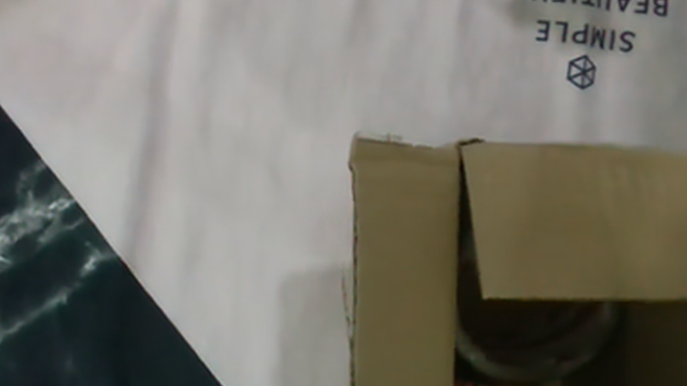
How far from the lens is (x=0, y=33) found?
0.398 m

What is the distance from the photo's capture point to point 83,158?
406 millimetres

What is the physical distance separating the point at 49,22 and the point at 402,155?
0.232 metres

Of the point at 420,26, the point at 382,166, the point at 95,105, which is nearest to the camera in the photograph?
the point at 382,166

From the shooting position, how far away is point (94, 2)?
0.407 meters

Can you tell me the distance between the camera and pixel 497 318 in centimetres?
40.9

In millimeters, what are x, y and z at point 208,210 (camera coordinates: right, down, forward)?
(-70, 9, 416)

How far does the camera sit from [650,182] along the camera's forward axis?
0.975ft

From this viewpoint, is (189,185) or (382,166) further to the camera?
(189,185)

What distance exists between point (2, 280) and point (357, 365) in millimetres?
235

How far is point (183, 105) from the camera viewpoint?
16.32 inches

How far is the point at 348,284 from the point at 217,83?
12.6 centimetres

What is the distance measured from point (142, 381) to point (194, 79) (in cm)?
15.7

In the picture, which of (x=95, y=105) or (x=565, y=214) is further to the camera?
(x=95, y=105)

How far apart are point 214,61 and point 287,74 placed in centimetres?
3.9

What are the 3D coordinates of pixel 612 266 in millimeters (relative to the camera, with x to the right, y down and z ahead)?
(90, 25, 281)

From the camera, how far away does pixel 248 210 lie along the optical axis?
1.377 feet

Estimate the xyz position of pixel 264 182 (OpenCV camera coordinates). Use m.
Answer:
(-0.041, -0.006, 0.421)

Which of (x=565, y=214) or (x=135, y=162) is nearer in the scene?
(x=565, y=214)

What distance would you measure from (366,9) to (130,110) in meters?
0.135

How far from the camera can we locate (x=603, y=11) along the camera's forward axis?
0.449m

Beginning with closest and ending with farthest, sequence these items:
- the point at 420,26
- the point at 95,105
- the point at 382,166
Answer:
1. the point at 382,166
2. the point at 95,105
3. the point at 420,26

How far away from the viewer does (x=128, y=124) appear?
0.410 metres
